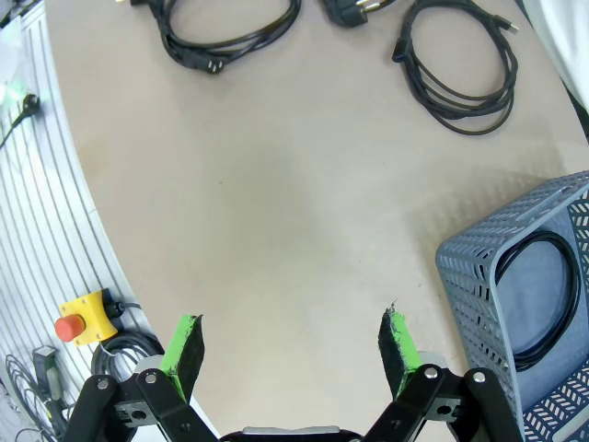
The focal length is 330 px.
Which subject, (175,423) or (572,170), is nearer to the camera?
(175,423)

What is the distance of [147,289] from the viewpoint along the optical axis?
32.9cm

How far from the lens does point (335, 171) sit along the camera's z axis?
32.0cm

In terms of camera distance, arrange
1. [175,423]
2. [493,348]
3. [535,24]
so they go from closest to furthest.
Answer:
[175,423] < [493,348] < [535,24]

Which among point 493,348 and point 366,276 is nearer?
point 493,348

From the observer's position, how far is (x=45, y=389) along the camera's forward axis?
17.61 inches

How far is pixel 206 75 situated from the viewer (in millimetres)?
316

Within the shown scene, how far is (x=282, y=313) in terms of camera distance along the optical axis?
1.076 ft

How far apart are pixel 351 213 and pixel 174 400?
0.877ft

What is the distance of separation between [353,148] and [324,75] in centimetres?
8.3

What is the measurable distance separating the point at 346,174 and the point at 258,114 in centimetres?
10.6

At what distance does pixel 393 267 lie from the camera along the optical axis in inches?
12.74

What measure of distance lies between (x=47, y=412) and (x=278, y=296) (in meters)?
0.562

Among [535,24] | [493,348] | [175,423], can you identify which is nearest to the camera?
[175,423]

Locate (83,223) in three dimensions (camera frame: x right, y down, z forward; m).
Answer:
(-0.345, -0.010, 0.471)

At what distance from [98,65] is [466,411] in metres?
0.446

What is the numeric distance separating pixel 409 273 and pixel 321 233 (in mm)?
100

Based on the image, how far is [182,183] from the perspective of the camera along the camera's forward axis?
12.70 inches

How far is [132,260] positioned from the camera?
32.8cm

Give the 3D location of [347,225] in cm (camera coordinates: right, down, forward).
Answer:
(5.3, -0.4, 32.2)

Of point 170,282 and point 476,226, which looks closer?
point 476,226

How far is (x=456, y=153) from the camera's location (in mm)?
317

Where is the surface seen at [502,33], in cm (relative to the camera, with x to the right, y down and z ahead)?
(25.7, -24.1, 30.0)
